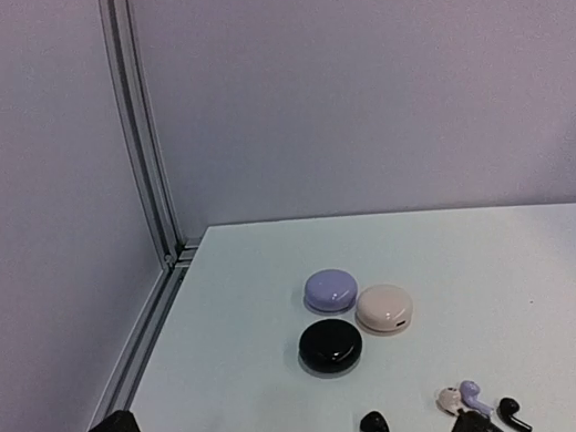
**Which is the more faraway one, the round black charging case at (x=330, y=343) or the lid at (x=330, y=288)?**
The lid

**I'm about to grab the round black charging case at (x=330, y=343). How wide is it?**
4.8 centimetres

